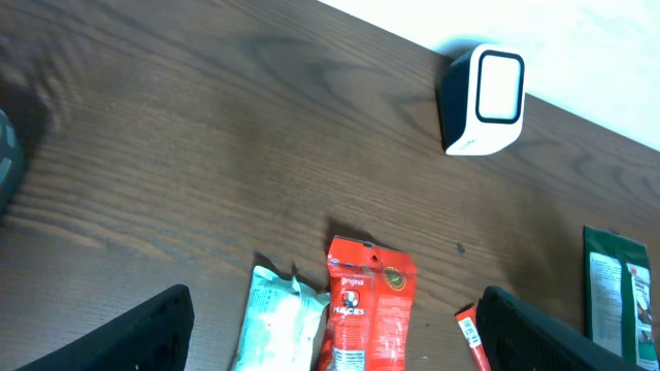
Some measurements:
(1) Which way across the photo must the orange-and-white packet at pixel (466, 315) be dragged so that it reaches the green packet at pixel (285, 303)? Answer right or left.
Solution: left
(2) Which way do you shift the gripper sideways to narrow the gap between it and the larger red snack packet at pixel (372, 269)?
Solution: right
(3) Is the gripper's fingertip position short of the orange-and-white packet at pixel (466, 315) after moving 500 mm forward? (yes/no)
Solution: no
